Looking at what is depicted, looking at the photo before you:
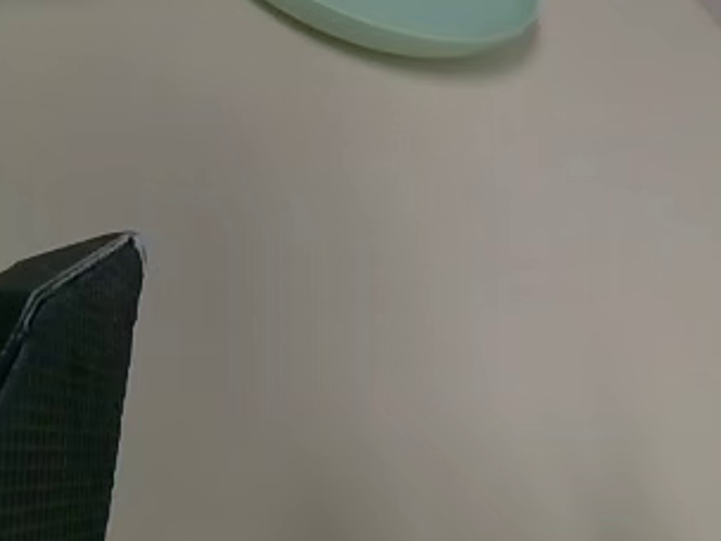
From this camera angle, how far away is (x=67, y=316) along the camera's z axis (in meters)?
0.078

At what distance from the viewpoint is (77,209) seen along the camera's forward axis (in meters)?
0.295

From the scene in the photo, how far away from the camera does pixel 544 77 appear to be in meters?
0.457

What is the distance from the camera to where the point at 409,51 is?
0.417 m

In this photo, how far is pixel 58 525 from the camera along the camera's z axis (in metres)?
0.077

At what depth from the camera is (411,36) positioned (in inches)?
16.12

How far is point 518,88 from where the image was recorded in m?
0.441
